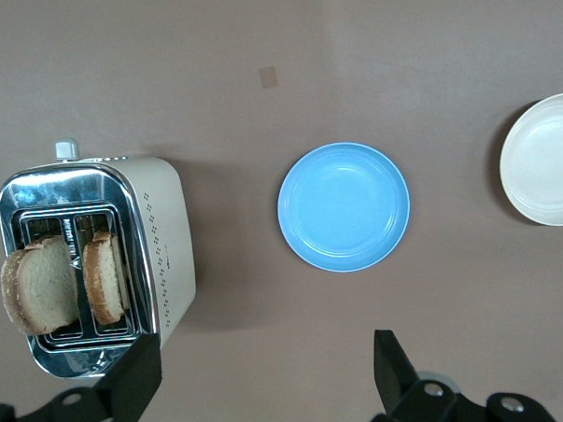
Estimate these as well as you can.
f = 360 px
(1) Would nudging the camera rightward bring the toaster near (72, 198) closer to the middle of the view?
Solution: no
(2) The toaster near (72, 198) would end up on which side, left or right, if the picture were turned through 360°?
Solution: left
